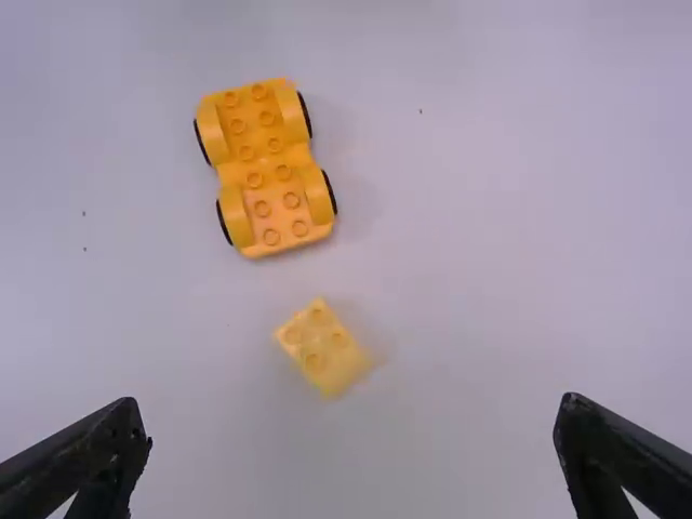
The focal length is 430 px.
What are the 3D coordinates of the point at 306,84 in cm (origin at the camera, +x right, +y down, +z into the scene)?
(-2.5, -11.0, 25.8)

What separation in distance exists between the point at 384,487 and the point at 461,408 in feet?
0.20

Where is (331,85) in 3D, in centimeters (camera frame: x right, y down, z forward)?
(-1.0, -10.9, 25.9)

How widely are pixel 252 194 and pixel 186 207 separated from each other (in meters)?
0.05

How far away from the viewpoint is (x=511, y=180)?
0.845 ft

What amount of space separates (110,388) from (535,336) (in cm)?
23.8

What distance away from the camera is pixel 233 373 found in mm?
231

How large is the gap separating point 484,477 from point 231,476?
0.14 metres

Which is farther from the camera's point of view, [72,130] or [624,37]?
[624,37]

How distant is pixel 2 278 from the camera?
0.754 feet

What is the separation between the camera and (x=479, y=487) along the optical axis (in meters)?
0.23

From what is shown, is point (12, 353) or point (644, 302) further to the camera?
point (644, 302)

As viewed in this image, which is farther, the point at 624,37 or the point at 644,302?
the point at 624,37

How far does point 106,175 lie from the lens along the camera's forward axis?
0.24 meters

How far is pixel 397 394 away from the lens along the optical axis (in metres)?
0.23

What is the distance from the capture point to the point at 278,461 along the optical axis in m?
0.23

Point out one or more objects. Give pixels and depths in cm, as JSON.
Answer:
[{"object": "yellow block", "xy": [324, 347], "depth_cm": 21.7}]

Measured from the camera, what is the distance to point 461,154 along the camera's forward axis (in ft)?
0.84
